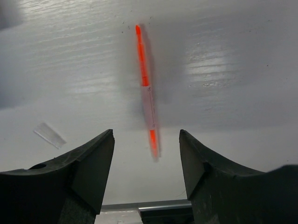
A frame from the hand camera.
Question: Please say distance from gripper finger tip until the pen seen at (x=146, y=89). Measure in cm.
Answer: 4 centimeters

